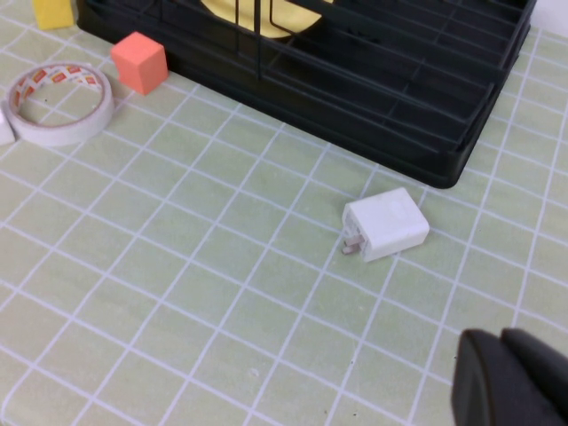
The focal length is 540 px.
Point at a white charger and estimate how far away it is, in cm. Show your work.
Position in the image: (384, 224)
Edge pixels: (344, 237), (421, 211)
Span in the image = √((421 - 344)² + (237 - 211)²) = 81 px
Physical span ≈ 6.6 cm
Depth = focal length · physical span / span in the image = 540 · 6.6 / 81 = 44.0 cm
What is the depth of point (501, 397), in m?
0.088
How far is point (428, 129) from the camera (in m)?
0.495
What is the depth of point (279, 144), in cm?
51.4
